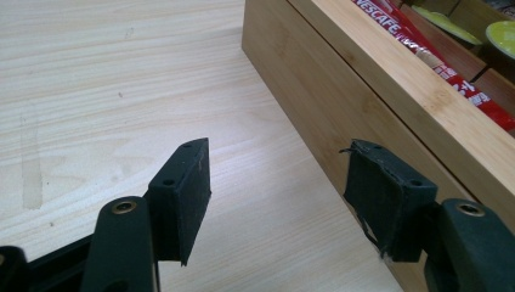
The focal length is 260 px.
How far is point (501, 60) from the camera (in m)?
0.155
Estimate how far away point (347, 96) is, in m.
0.142
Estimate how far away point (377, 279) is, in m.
0.149
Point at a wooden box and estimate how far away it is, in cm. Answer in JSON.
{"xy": [355, 89], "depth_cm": 13.5}
